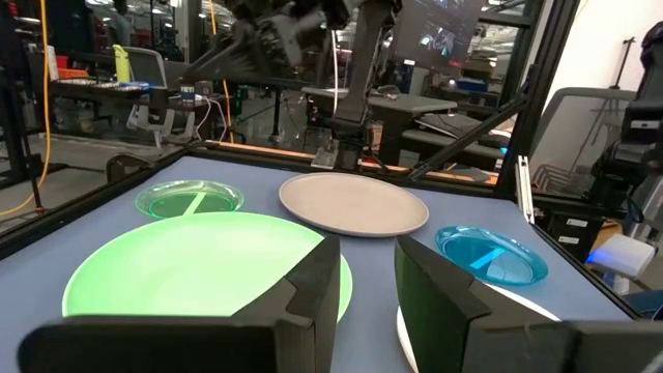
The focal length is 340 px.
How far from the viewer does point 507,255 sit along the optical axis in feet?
1.679

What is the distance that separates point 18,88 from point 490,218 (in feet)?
8.582

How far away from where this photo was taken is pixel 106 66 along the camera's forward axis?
317.8 cm

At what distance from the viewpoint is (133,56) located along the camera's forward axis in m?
2.595

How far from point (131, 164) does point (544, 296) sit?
70.3cm

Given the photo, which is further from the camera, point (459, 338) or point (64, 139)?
point (64, 139)

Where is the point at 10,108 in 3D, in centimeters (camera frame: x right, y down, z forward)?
(-231.3, -58.6, 237.4)

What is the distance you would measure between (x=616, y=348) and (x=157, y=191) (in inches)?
24.37

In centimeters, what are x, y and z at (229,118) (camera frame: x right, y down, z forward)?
(-77.5, -52.8, 246.7)

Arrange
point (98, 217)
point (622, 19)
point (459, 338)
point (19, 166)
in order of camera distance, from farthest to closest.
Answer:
1. point (622, 19)
2. point (19, 166)
3. point (98, 217)
4. point (459, 338)

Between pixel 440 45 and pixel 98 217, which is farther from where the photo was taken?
pixel 440 45

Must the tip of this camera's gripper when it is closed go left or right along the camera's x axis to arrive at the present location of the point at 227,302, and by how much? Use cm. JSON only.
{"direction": "left", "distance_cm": 11.9}

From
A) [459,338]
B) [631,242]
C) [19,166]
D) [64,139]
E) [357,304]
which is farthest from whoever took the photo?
[64,139]

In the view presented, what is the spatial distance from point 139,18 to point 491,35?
3710 millimetres

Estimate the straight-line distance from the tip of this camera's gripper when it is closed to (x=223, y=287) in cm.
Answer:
29.5

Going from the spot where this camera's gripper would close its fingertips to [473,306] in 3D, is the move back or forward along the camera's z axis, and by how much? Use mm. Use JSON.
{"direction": "back", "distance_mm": 47}

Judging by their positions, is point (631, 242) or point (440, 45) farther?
point (440, 45)

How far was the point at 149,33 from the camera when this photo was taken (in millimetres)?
3278

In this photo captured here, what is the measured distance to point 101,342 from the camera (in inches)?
1.41

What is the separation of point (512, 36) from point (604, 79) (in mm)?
1031

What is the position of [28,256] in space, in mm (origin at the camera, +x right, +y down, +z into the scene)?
(-340, 73, 369)

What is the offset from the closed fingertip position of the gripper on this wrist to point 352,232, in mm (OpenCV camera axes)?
(16, 42, 379)

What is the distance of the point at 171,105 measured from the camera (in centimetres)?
211.0

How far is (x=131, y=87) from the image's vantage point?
2.055 metres

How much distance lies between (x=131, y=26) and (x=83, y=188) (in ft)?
5.676

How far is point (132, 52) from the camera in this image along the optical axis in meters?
2.586

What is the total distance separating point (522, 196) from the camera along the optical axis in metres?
0.694
